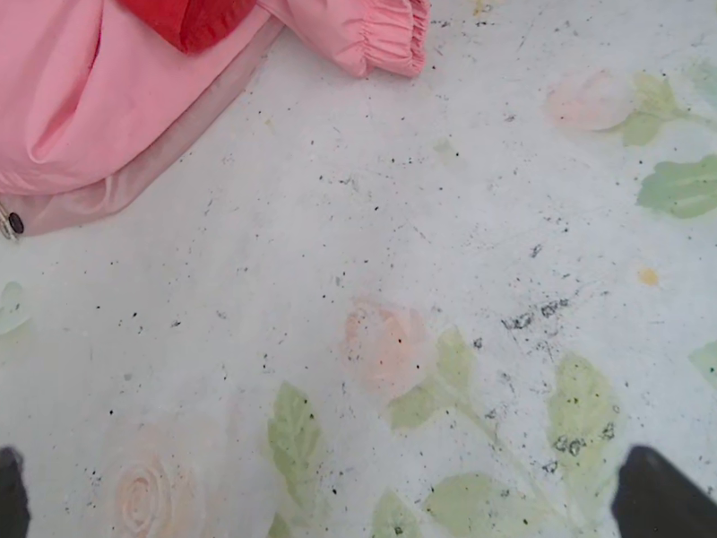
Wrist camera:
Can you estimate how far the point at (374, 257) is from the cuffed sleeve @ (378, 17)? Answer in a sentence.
The point at (374, 257) lies at a distance from the cuffed sleeve @ (378, 17) of about 12.2 cm.
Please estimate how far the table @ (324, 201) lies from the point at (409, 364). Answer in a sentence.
The 3D distance between the table @ (324, 201) and the point at (409, 364) comes to 9.7 cm.
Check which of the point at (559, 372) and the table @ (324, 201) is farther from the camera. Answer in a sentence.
Between the point at (559, 372) and the table @ (324, 201), the one lying at greater depth is the table @ (324, 201).
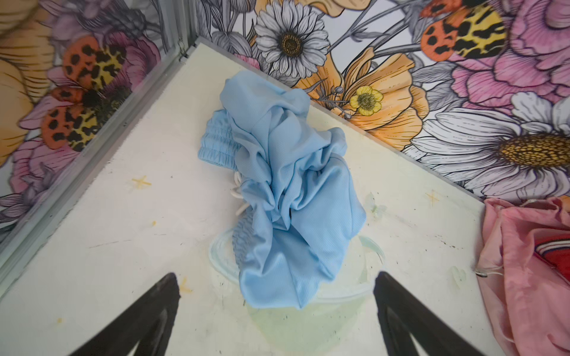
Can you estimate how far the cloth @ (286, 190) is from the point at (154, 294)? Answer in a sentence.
The cloth @ (286, 190) lies at a distance from the point at (154, 294) of about 16.9 cm.
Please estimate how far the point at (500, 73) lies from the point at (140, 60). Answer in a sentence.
The 3D distance between the point at (500, 73) and the point at (140, 60) comes to 53.2 cm.
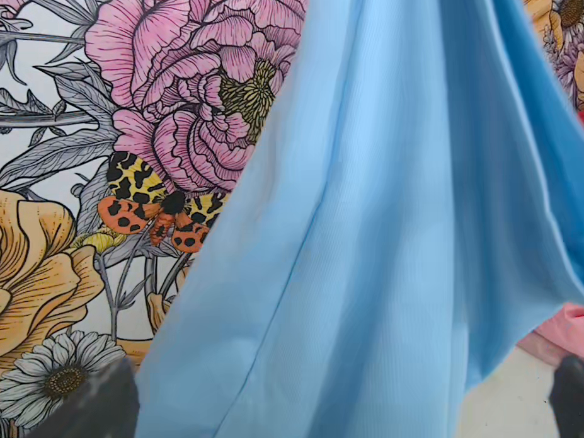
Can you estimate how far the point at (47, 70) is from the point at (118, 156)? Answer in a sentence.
The point at (47, 70) lies at a distance from the point at (118, 156) of about 9.9 cm.
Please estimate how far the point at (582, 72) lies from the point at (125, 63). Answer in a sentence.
The 3D distance between the point at (582, 72) and the point at (125, 63) comes to 70.4 cm.
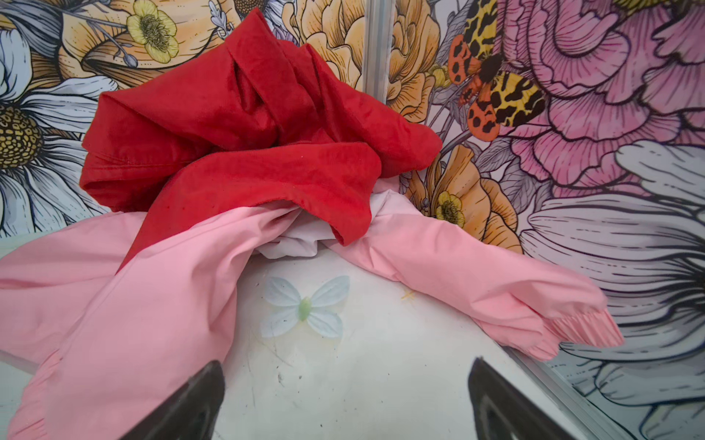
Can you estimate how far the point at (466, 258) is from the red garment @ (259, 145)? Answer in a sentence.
The point at (466, 258) lies at a distance from the red garment @ (259, 145) of about 24.3 cm.
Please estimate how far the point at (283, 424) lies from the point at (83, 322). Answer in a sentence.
The 3D distance between the point at (283, 424) and the point at (83, 322) comes to 14.6 cm.
